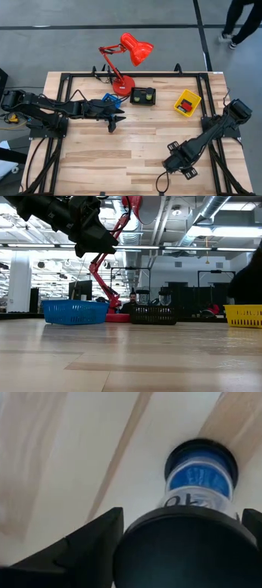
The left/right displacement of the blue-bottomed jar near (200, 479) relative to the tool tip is 0.4 inches right.
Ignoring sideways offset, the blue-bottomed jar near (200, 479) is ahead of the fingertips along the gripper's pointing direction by 0.8 inches.
